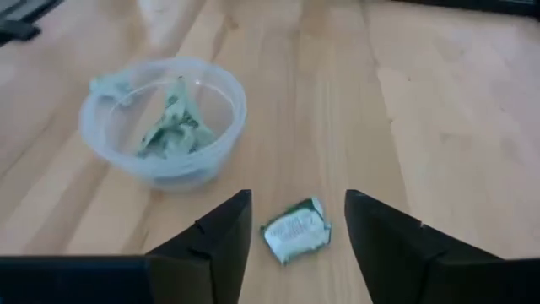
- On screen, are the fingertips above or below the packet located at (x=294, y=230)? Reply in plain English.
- The fingertips appear above the packet located at (x=294, y=230) in the picture.
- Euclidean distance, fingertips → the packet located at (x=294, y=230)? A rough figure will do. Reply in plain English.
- The separation between the fingertips and the packet located at (x=294, y=230) measures 0.08 meters.
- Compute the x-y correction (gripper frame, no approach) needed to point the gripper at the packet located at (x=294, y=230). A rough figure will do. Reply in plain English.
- The alignment correction needed for the packet located at (x=294, y=230) in the gripper's frame is 0.01 meters to the right and 0.06 meters down.
